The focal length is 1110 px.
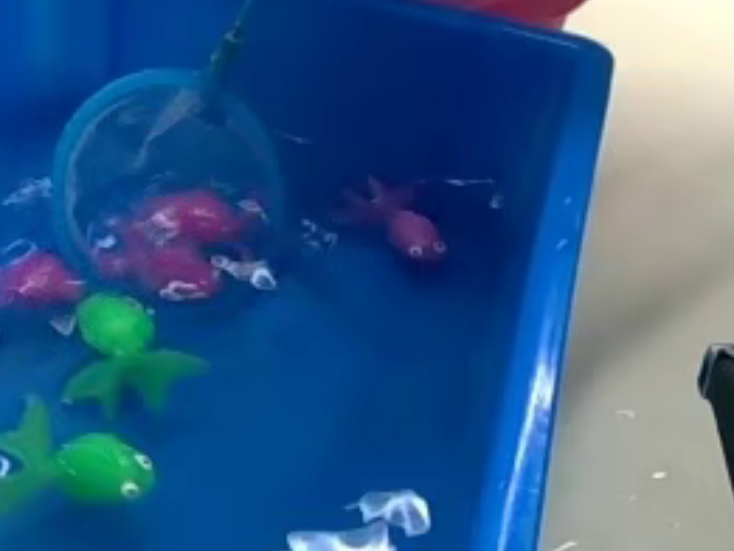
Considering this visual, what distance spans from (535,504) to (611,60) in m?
0.150

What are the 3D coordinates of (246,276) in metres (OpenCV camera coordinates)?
(-0.033, 0.001, 0.300)

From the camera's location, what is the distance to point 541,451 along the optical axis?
7.36 inches

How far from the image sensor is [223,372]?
10.56 inches

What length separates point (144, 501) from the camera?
0.231 metres

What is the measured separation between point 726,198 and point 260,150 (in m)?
0.186

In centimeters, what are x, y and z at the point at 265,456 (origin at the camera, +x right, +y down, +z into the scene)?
(-2.3, 4.1, 24.8)

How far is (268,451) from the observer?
25.0cm

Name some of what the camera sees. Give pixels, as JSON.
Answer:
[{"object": "net", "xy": [170, 156]}]

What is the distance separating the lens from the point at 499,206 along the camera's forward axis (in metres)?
0.321

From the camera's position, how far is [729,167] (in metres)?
0.432

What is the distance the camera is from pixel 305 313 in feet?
0.960

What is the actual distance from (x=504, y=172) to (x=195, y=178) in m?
0.087

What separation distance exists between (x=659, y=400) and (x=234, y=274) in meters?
0.123

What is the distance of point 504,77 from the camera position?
11.79 inches
